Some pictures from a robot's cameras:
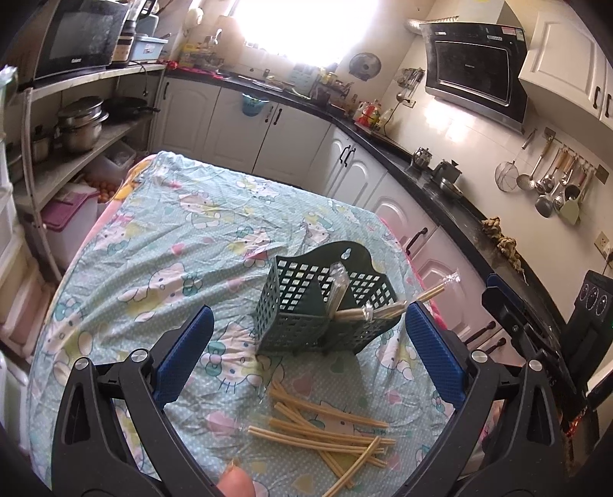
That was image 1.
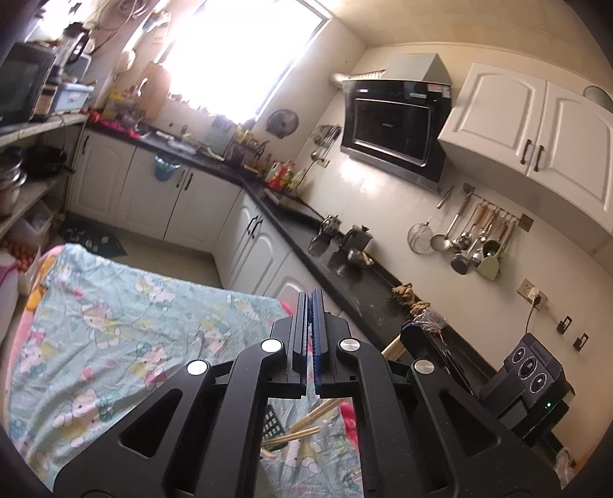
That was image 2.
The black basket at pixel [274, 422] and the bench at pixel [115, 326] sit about 14.8 in from each other.
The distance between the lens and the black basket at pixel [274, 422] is 11.7 in.
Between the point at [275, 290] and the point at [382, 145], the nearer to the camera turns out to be the point at [275, 290].
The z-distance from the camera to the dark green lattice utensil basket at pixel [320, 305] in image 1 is 10.9 in.
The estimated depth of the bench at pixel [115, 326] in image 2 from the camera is 14.1 in.
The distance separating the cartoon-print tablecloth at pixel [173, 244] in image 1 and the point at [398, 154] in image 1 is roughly 51.8 in.
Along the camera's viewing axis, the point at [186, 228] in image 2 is 62.0 in out.
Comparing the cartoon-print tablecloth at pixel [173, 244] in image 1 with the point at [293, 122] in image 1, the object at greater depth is the point at [293, 122] in image 1.
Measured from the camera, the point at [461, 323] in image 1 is 21.5 in away.
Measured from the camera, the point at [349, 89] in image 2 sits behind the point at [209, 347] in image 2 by 36.5 in.
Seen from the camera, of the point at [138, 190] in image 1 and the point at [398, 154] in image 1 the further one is the point at [398, 154] in image 1.
